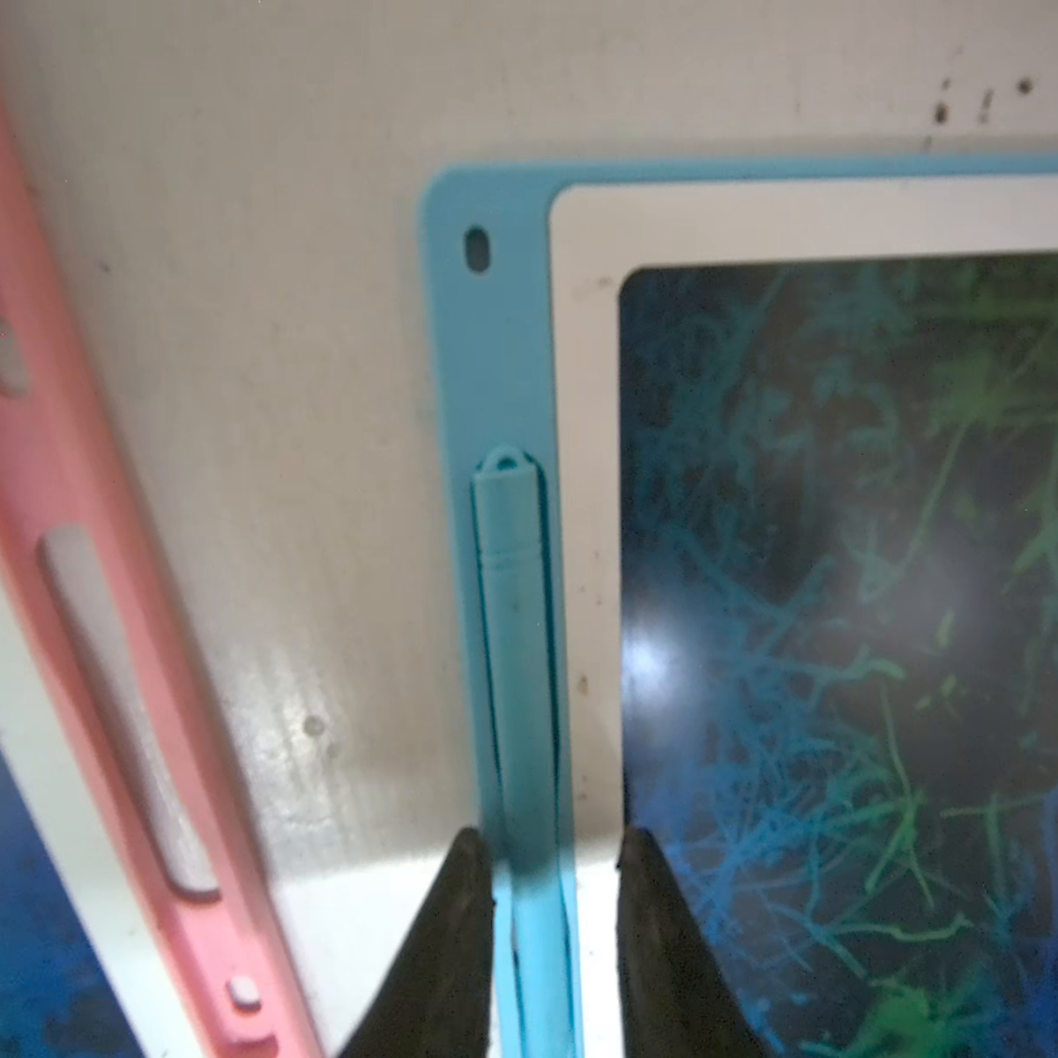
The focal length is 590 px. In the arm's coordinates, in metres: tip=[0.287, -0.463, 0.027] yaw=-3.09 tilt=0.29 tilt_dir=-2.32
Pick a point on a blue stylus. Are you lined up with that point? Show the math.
Blue stylus: at (513, 641)
Where the gripper would land: (556, 859)
Offset right in the picture: about -0.007 m
Offset up in the picture: about 0.038 m
Picture right, in the arm's axes = (cos(yaw), sin(yaw)) = (cos(-3.09), sin(-3.09)) = (-0.999, -0.052)
Picture up, in the arm's axes = (-sin(yaw), cos(yaw)) = (0.052, -0.999)
Move = offset right * picture right + offset up * picture up = -0.007 * (-0.999, -0.052) + 0.038 * (0.052, -0.999) = (0.009, -0.038) m
Goal = tip + move = (0.287, -0.463) + (0.009, -0.038) = (0.296, -0.501) m
Distance to move = sqrt(0.009^2 + (-0.038)^2) = 0.039 m
Lined up (within 0.02 m)? 0.039 >= 0.02, so no
